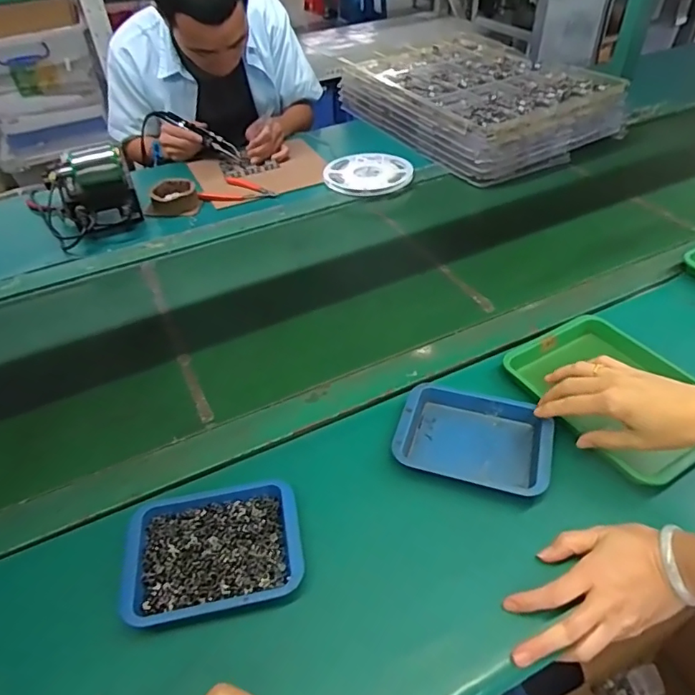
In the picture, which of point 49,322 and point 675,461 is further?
point 49,322

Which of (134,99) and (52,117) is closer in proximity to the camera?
(134,99)

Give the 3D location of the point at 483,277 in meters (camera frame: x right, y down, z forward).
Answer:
(0.206, -0.106, 0.795)

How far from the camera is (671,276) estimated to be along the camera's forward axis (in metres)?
0.765

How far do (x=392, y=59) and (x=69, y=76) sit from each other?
4.935ft

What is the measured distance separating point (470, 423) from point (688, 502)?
223 millimetres

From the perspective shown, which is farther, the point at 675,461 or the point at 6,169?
the point at 6,169

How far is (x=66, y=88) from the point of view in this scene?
2.182 m

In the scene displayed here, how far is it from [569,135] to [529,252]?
38.6 cm

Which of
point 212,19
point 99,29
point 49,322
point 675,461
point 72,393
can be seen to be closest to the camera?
point 675,461

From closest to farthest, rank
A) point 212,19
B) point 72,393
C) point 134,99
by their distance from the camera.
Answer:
point 72,393 → point 212,19 → point 134,99

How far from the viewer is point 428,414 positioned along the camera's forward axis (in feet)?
1.992

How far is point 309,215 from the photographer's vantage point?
3.168ft

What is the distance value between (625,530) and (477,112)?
855mm

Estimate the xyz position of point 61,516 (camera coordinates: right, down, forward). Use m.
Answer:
(-0.286, 0.169, 0.526)

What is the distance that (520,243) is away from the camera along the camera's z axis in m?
0.848

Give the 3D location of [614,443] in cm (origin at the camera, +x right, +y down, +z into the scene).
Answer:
(25.8, 9.3, 50.8)

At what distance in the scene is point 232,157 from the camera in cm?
112.5

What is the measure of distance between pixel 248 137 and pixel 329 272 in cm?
48.0

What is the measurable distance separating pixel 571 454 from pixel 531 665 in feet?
0.688

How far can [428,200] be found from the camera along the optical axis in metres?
1.011

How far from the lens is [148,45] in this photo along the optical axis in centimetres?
115.0

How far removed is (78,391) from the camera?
0.687 m
